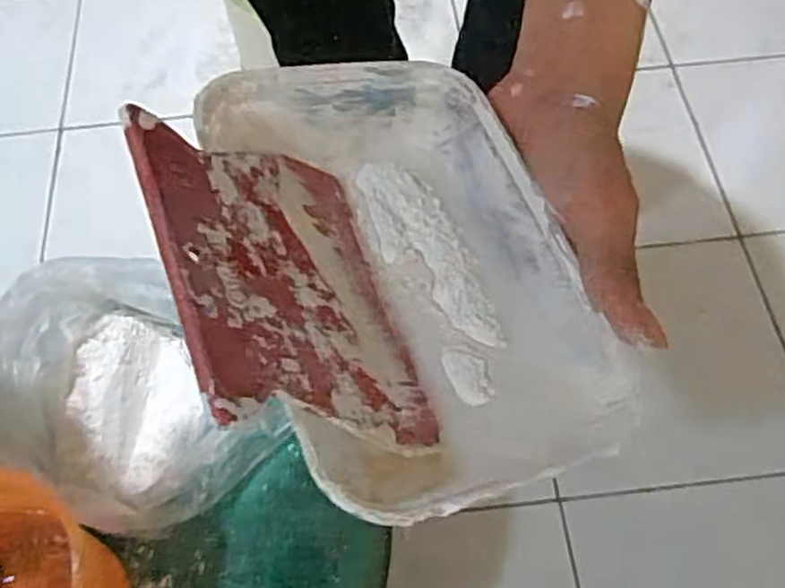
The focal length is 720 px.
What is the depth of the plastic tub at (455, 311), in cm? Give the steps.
Opposite edges: (306, 64), (455, 513)
Physical span ≈ 17.0 cm
Apparent span = √((455 − 306)² + (513 − 64)²) = 473 px
Depth = focal length × physical span / apparent span = 720 × 17.0 / 473 = 25.9 cm
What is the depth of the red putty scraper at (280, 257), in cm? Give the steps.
Opposite edges: (127, 104), (435, 444)
Physical span ≈ 14.8 cm
Apparent span = √((435 − 127)² + (444 − 104)²) = 459 px
Depth = focal length × physical span / apparent span = 720 × 14.8 / 459 = 23.2 cm
